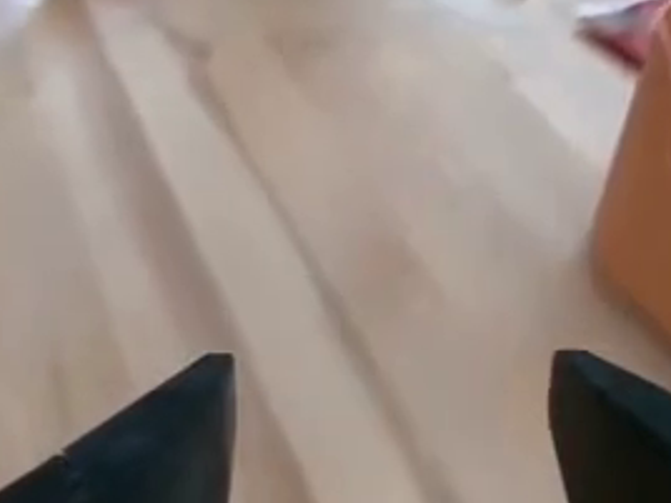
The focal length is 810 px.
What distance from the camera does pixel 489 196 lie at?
0.420m

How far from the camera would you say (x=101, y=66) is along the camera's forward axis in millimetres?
435

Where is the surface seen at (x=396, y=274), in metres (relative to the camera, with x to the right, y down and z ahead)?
(0.027, 0.010, 0.364)

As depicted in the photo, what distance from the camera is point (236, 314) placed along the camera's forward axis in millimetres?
328

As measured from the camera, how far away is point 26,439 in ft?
0.881

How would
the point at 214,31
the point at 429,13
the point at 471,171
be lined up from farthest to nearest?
the point at 429,13
the point at 214,31
the point at 471,171

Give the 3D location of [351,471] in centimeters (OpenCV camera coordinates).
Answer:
(0.5, 7.7, 28.5)

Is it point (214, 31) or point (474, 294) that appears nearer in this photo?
point (474, 294)

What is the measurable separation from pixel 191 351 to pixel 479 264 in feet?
0.472

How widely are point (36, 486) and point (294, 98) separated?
0.396 metres

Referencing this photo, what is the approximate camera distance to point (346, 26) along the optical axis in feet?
1.716

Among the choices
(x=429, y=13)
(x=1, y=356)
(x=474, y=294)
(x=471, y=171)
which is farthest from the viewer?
(x=429, y=13)

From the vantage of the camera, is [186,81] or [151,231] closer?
[151,231]

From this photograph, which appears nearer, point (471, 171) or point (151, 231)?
point (151, 231)

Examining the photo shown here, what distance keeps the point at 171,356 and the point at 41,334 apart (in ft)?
0.161

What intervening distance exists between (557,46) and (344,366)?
33.9 centimetres

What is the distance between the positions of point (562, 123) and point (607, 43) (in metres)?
0.124

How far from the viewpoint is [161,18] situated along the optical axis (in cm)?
48.5

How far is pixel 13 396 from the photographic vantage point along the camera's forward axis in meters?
0.279

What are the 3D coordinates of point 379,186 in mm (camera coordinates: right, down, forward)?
(21, -33, 408)

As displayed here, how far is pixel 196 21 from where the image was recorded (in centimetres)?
49.1

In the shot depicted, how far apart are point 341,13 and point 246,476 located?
1.142ft

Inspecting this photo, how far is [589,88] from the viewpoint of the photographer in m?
0.527
